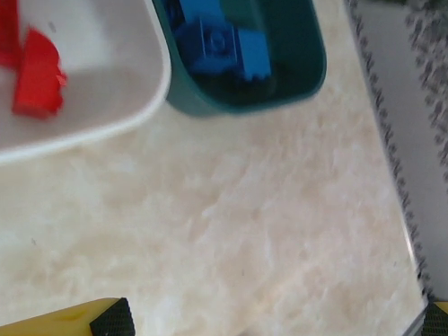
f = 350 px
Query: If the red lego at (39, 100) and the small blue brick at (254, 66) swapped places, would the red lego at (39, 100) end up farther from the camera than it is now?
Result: Yes
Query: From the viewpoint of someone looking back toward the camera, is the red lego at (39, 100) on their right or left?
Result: Right
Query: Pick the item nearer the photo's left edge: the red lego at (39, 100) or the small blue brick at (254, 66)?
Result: The red lego
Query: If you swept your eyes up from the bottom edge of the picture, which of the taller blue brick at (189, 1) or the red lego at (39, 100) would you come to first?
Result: The red lego
